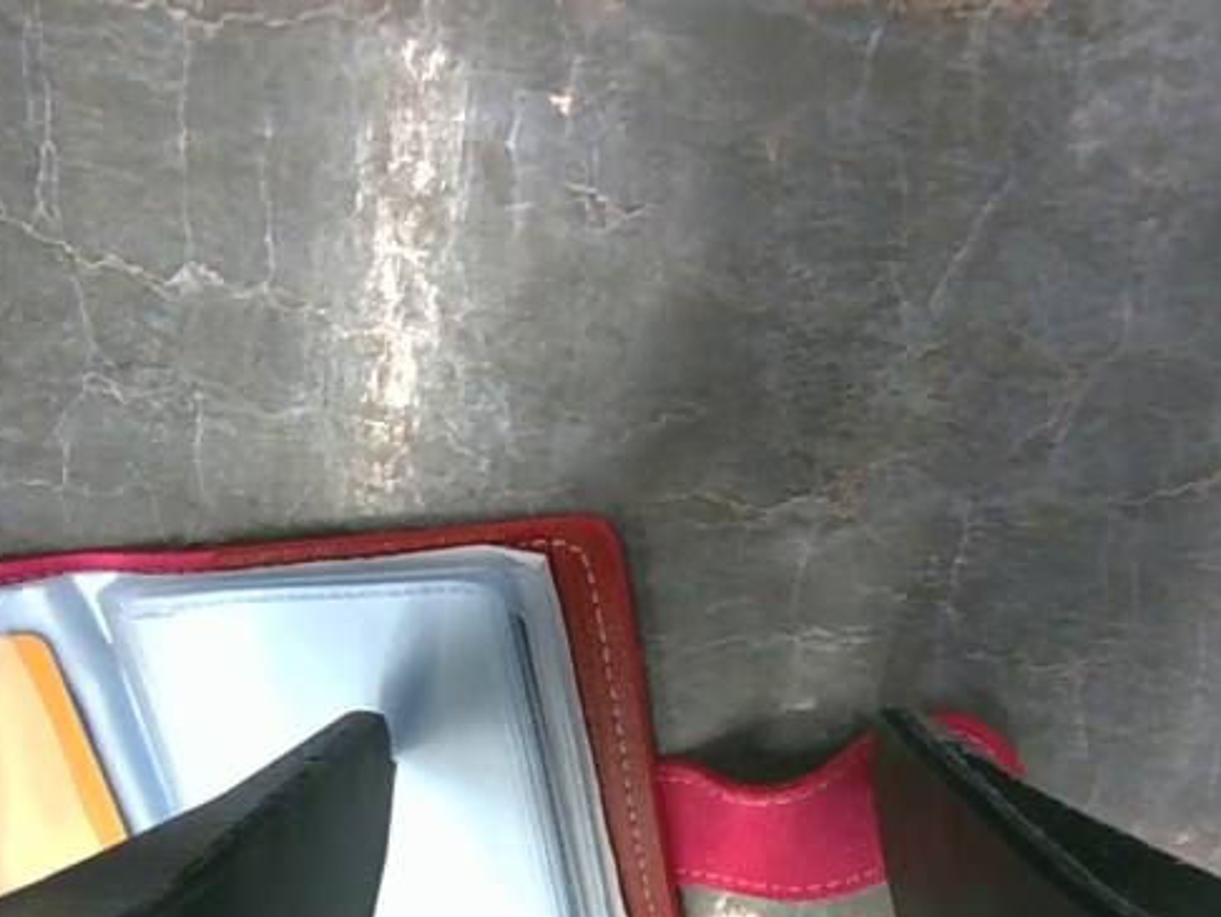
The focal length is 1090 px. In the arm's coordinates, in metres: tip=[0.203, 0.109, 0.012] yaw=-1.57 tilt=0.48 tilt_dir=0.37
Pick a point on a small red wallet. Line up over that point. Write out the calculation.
Small red wallet: at (581, 551)
Spot straight below the gripper: (641, 705)
Error right in the picture ≈ -0.009 m
Error up in the picture ≈ 0.023 m
Picture right, in the arm's axes = (cos(yaw), sin(yaw)) = (cos(-1.57), sin(-1.57)) = (0.001, -1.000)
Picture up, in the arm's axes = (-sin(yaw), cos(yaw)) = (1.000, 0.001)
Move = error right * picture right + error up * picture up = -0.009 * (0.001, -1.000) + 0.023 * (1.000, 0.001) = (0.023, 0.009) m
Goal = tip + move = (0.203, 0.109) + (0.023, 0.009) = (0.226, 0.118) m
Distance to move = sqrt(0.023^2 + 0.009^2) = 0.025 m
Already lined up (within 0.02 m)? 0.025 >= 0.02, so no
